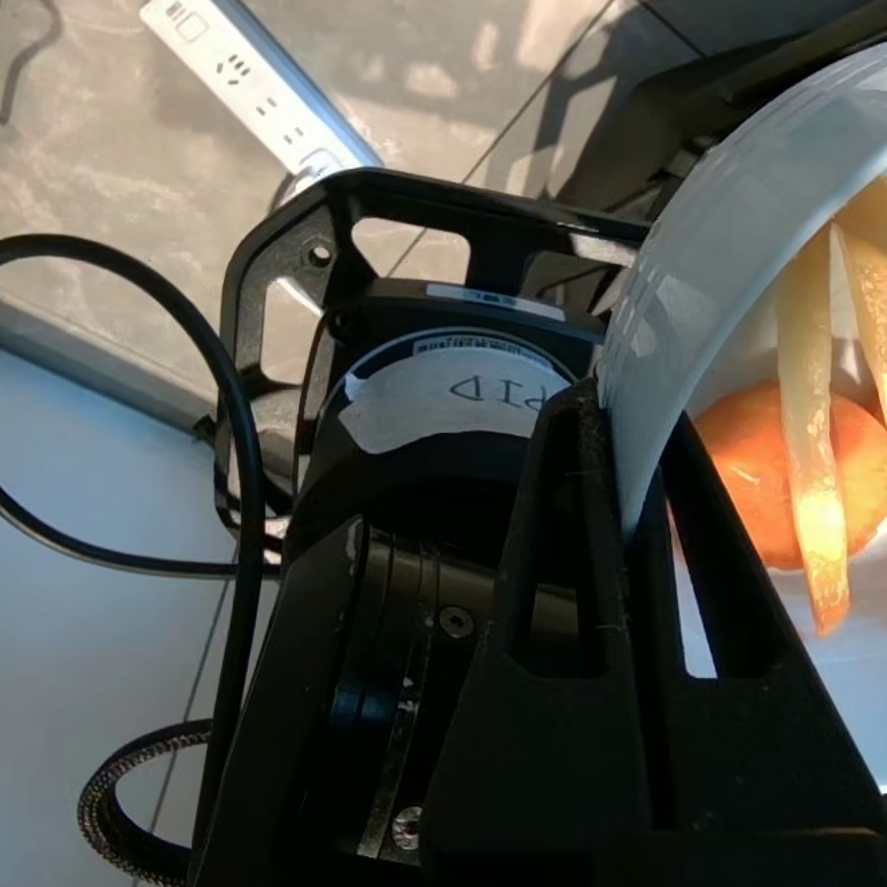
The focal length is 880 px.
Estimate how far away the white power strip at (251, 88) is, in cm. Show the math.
Physical size ≈ 6.6 cm
Edge pixels: (228, 109), (289, 54)
Size in the image = sqrt((289 - 228)^2 + (109 - 54)^2) = 82 px
Depth = focal length * physical size / size in the image = 880 * 6.6 / 82 = 70.8 cm
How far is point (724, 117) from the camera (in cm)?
49.5
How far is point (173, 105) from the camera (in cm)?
73.4
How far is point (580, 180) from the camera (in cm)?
71.0
